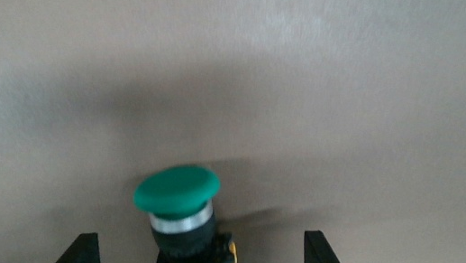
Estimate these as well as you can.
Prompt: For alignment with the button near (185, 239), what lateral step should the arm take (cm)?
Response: Left by 0.7 centimeters

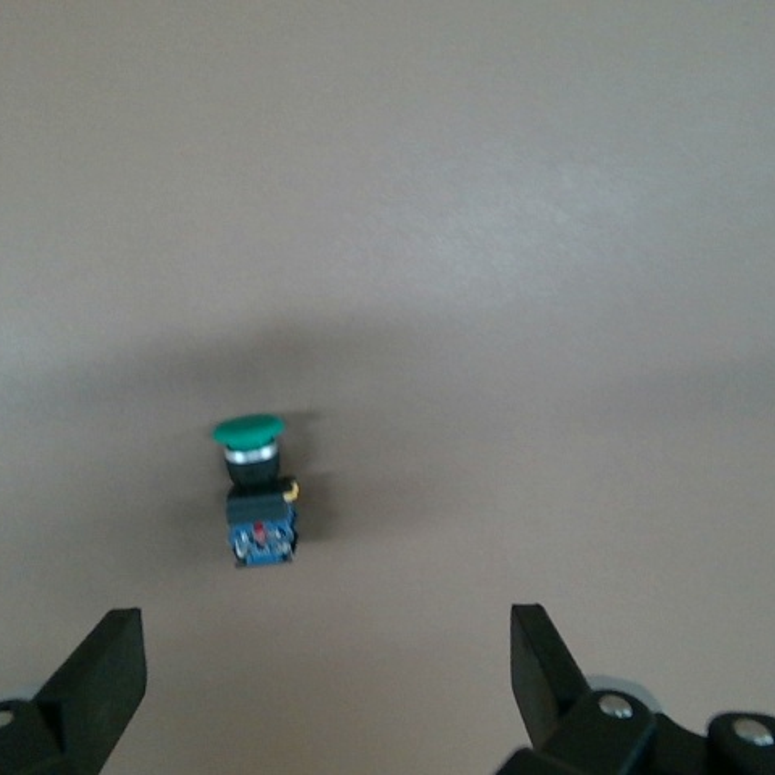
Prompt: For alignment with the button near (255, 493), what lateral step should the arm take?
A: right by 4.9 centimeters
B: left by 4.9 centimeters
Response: B

